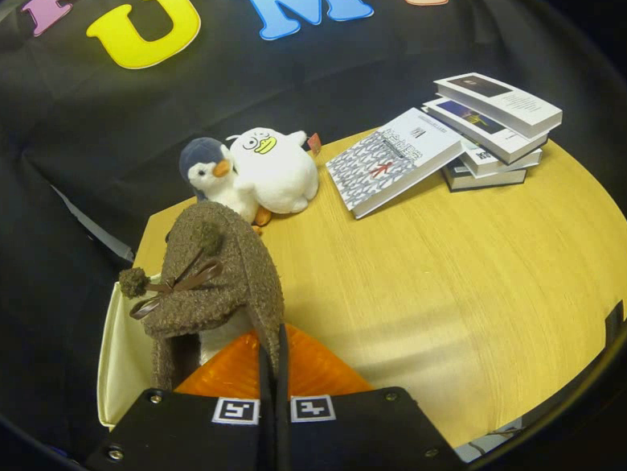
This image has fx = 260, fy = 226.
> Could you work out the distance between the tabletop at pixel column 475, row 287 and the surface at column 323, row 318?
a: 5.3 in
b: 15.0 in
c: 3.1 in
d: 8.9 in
d
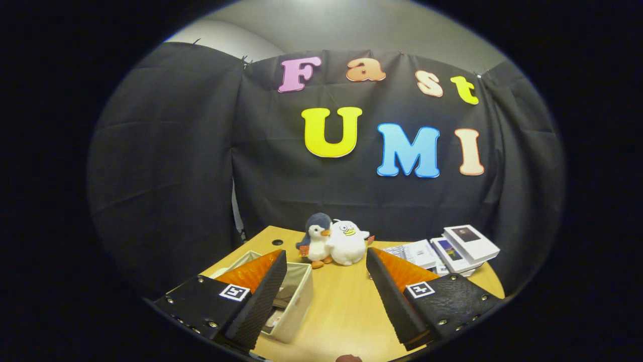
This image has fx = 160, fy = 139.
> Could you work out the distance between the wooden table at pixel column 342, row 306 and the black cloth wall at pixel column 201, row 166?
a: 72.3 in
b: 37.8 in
b
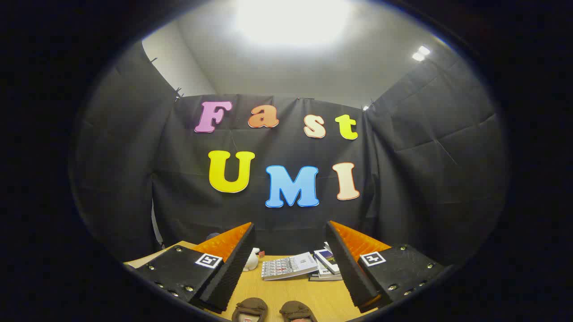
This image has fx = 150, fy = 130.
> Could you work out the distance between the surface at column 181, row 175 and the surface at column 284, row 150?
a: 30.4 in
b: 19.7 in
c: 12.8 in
a
